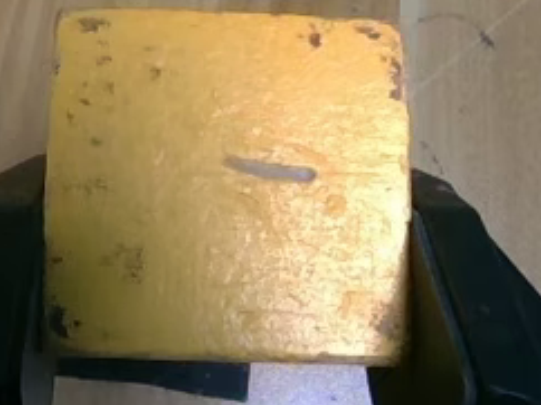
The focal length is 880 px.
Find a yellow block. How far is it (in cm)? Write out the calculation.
Pixel: (226, 162)
Endpoints: (48, 184), (408, 188)
Span in the image = sqrt((408 - 48)^2 + (188 - 184)^2) = 360 px
Physical span: about 4.1 cm
Depth = focal length * physical span / span in the image = 880 * 4.1 / 360 = 10.0 cm
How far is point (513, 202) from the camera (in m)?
0.230
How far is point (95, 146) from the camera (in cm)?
10.2
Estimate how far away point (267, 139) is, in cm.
10.1
